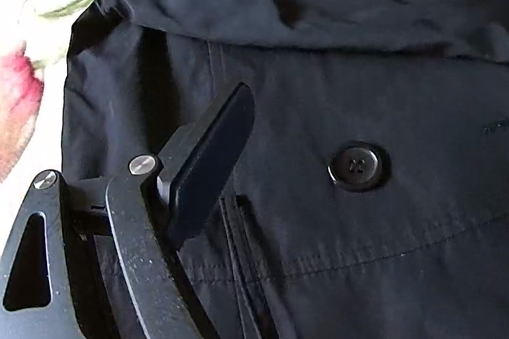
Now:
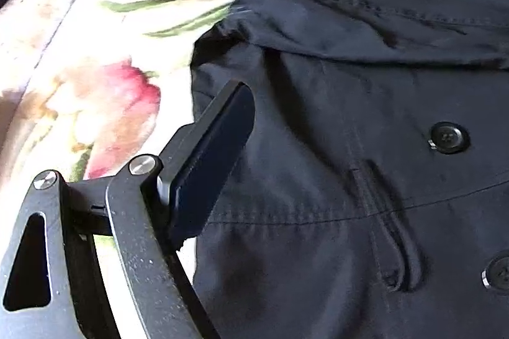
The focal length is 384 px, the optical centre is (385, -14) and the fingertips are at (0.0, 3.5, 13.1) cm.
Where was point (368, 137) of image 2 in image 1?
[246, 161]
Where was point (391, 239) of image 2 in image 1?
[256, 324]
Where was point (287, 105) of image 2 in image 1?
[154, 110]
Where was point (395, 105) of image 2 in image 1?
[291, 112]
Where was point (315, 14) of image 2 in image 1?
out of view
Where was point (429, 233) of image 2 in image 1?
[315, 315]
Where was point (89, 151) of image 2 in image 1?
out of view
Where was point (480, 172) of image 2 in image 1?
[401, 225]
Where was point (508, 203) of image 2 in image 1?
[437, 277]
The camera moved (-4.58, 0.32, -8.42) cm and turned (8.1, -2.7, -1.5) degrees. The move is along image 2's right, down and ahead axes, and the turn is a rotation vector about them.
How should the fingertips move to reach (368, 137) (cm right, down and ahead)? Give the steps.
Match in image 1: (246, 161)
Lens distortion: too large to triangulate
Depth by eye ≈ 22.3 cm
Right of the camera ≈ -1.1 cm
Down from the camera ≈ 9.3 cm
Offset = (right, down, depth) - fingertips = (-1.1, 9.3, 22.3) - (0.0, 3.5, 13.1) = (-1.1, 5.8, 9.2) cm
Between the fingers? no
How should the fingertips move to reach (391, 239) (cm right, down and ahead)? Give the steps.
Match in image 1: (256, 324)
Lens distortion: too large to triangulate
Depth by eye ≈ 15.7 cm
Right of the camera ≈ 0.3 cm
Down from the camera ≈ 12.3 cm
Offset = (right, down, depth) - fingertips = (0.3, 12.3, 15.7) - (0.0, 3.5, 13.1) = (0.3, 8.8, 2.6) cm
Between the fingers? no
